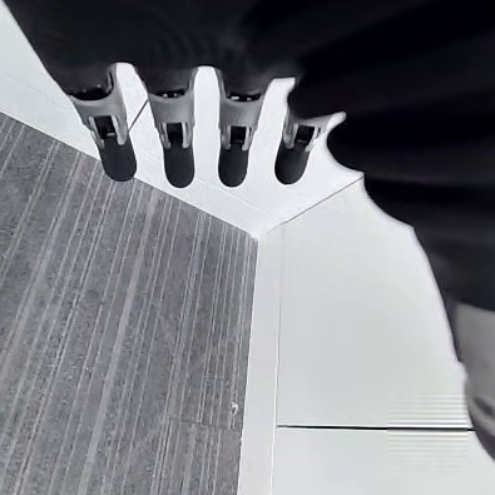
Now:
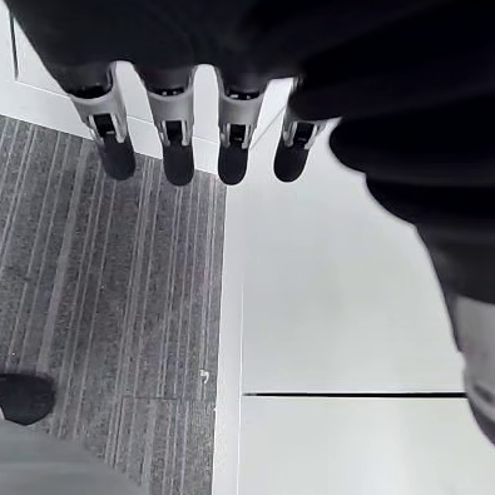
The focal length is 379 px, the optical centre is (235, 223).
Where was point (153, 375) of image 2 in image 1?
[195, 402]
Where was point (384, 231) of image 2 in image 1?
[433, 303]
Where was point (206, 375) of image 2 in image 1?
[235, 407]
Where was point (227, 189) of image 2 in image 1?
[258, 245]
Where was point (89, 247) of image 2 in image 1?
[152, 280]
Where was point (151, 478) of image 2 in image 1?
out of view
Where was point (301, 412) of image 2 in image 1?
[350, 438]
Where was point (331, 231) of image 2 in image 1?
[381, 297]
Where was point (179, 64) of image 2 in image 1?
on the gripper
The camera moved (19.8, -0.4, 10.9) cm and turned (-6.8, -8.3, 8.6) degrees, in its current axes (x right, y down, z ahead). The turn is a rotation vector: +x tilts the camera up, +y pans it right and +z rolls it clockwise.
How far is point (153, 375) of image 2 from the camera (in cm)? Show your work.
Match in image 1: (195, 402)
Lens distortion: small
Corrected for the turn = (195, 402) rotated by (6.8, 8.3, -8.6) degrees = (273, 349)
Shift in x = 273 − 153 = 120 px
Pixels from centre = 273 − 235 = 38 px
Depth = (focal length × move right − pixels from centre × move ahead) ÷ shift = (379 × 19.8 − 38 × 10.9) ÷ 120 = (7504.2 − 414.2) ÷ 120 = 7090 ÷ 120 = 59.1 cm
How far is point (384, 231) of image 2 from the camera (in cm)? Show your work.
Match in image 1: (433, 303)
Lens distortion: small
Corrected for the turn = (433, 303) rotated by (6.8, 8.3, -8.6) degrees = (513, 225)
Shift in x = 513 − 384 = 129 px
Pixels from centre = 513 − 235 = 278 px
Depth = (focal length × move right − pixels from centre × move ahead) ÷ shift = (379 × 19.8 − 278 × 10.9) ÷ 129 = (7504.2 − 3030.2) ÷ 129 = 4474 ÷ 129 = 34.7 cm
